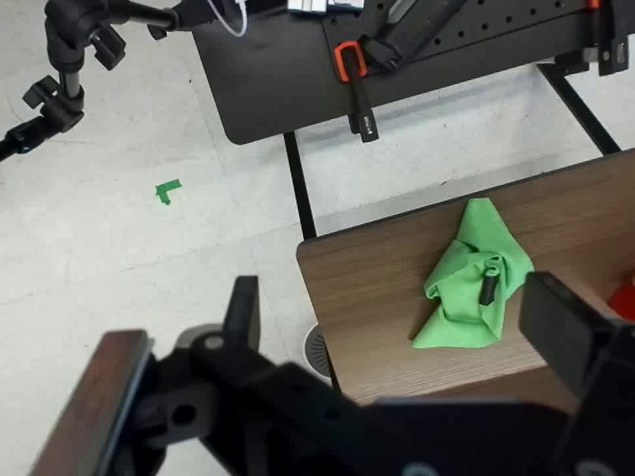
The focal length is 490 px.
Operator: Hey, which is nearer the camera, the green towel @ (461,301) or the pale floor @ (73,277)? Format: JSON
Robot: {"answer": "green towel"}
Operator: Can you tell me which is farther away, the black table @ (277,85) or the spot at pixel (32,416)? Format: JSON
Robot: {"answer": "spot at pixel (32,416)"}
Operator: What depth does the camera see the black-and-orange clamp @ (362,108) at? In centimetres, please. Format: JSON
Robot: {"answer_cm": 60.3}
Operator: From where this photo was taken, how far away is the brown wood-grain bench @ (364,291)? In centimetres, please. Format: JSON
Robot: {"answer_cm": 69.4}
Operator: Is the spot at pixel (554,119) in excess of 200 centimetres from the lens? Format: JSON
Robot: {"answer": false}
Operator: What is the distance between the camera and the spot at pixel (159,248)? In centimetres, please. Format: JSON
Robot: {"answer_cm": 143.5}
